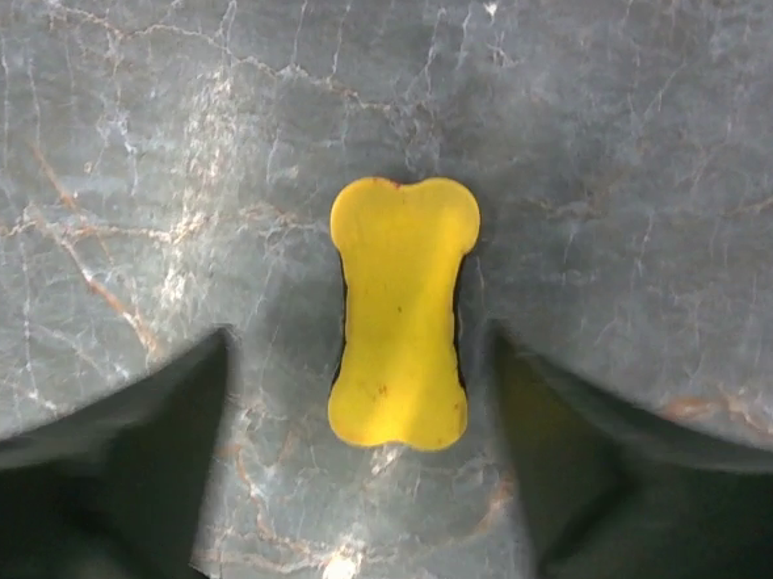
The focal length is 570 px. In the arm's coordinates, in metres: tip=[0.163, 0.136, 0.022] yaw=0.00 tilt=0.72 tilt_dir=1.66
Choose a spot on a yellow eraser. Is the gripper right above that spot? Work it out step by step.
Yellow eraser: at (404, 227)
Where the gripper would land: (362, 338)
Offset right in the picture ≈ 0.011 m
Offset up in the picture ≈ 0.030 m
Picture right, in the arm's axes = (cos(yaw), sin(yaw)) = (cos(0.00), sin(0.00)) = (1.000, 0.000)
Picture up, in the arm's axes = (-sin(yaw), cos(yaw)) = (0.000, 1.000)
Move = offset right * picture right + offset up * picture up = 0.011 * (1.000, 0.000) + 0.030 * (0.000, 1.000) = (0.011, 0.030) m
New position = tip + move = (0.163, 0.136) + (0.011, 0.030) = (0.174, 0.166) m
Length of the move = sqrt(0.011^2 + 0.030^2) = 0.032 m
Lined up (within 0.02 m)? 0.032 >= 0.02, so no
